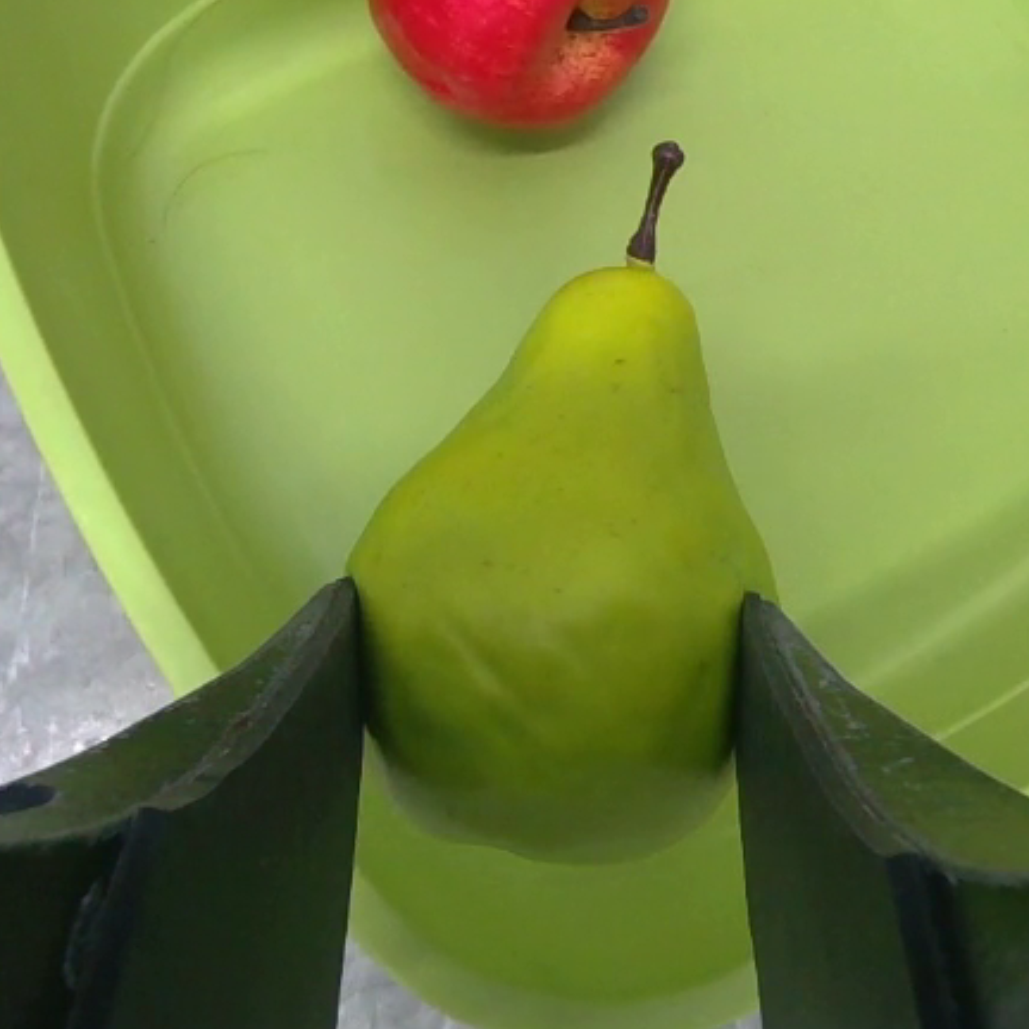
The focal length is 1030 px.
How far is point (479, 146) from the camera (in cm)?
29.0
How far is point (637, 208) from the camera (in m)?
0.298
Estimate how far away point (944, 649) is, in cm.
28.5
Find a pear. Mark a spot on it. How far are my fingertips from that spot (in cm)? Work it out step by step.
Where the fingertips would meet: at (567, 618), depth: about 14.9 cm
Pear: at (558, 563), depth: about 12.9 cm
Ahead = object depth - fingertip depth = 12.9 - 14.9 = -2.0 cm
Right of the fingertips: about 0.0 cm
Down from the fingertips: about -0.9 cm
Distance = sqrt(ahead^2 + right^2 + down^2) = sqrt((-2.0)^2 + 0.0^2 + (-0.9)^2) = 2.2 cm
